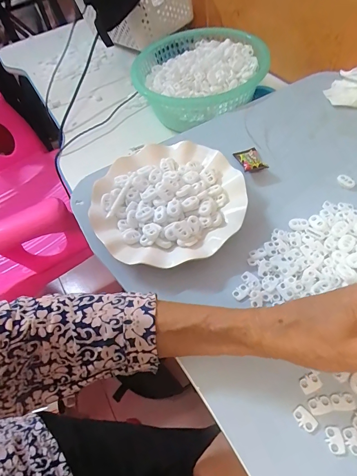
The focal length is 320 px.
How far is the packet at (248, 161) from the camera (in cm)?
42.4
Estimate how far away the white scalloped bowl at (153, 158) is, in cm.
38.4
